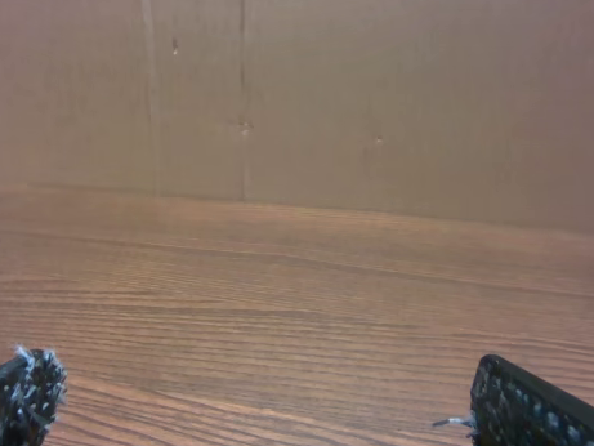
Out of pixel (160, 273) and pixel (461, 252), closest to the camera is pixel (160, 273).
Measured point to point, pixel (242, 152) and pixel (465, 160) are 0.314 metres apart.
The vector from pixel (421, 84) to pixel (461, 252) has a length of 0.222 metres.
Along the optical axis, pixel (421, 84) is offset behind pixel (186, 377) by 0.228 metres.
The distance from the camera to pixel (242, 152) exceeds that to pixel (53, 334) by 0.260 metres.
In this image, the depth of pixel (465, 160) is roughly 0.585 metres.
